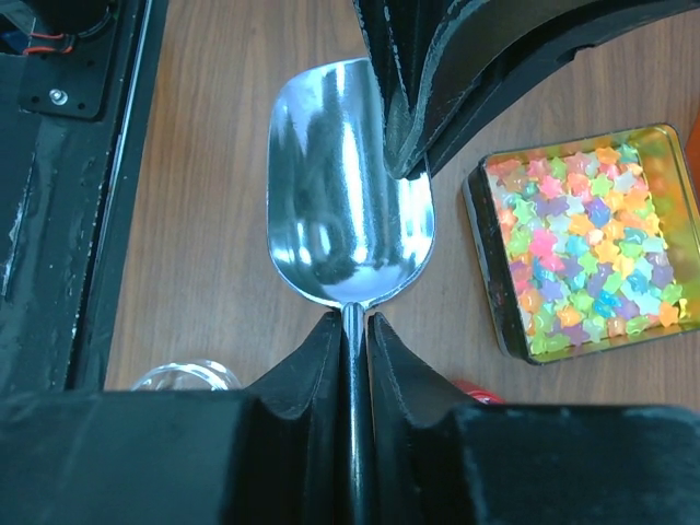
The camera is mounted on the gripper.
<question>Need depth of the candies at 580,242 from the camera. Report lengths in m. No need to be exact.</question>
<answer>Close to 0.38 meters.</answer>
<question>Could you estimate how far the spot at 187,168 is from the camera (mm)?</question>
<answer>It's 382 millimeters away.</answer>
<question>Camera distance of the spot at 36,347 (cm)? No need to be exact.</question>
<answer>Somewhere near 36 centimeters.</answer>
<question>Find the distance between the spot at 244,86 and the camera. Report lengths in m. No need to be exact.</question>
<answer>I'd estimate 0.39 meters.</answer>
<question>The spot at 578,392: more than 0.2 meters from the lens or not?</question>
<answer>Yes</answer>
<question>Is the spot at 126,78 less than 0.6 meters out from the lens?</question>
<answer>Yes</answer>
